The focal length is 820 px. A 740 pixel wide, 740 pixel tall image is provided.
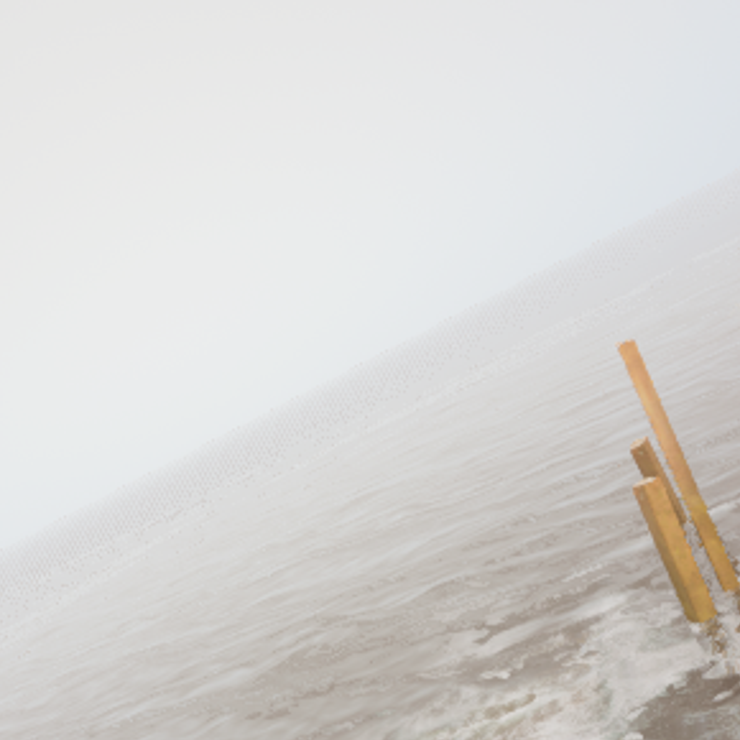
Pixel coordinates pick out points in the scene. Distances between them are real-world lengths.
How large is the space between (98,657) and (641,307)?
6153 centimetres

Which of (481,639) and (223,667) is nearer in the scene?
(481,639)

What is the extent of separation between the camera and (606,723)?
46.4ft

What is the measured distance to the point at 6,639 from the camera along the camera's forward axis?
70894mm

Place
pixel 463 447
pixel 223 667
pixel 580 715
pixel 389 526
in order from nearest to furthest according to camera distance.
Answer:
1. pixel 580 715
2. pixel 223 667
3. pixel 389 526
4. pixel 463 447

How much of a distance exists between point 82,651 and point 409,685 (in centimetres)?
3299

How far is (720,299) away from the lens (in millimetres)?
62504

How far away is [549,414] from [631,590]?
29890 millimetres

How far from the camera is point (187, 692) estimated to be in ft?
93.8

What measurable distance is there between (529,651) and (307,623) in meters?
12.8

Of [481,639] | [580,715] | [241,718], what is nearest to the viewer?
[580,715]

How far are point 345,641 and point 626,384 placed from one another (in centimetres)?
2736

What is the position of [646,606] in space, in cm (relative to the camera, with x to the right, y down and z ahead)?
(624, 557, 1920)

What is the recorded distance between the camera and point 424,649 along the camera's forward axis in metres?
22.5

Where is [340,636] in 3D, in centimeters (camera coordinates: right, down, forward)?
(-108, 920, 2697)

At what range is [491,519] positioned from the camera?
32.9 meters

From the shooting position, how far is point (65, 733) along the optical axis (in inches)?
1208

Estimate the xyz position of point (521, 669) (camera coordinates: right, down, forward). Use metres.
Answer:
(3.42, 7.02, 18.73)

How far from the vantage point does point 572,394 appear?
53120 mm

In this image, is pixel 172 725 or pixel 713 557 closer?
pixel 713 557

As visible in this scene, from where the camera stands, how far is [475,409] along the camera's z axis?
68.8m

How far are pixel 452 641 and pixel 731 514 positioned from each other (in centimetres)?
796

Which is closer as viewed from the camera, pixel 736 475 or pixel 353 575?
pixel 736 475
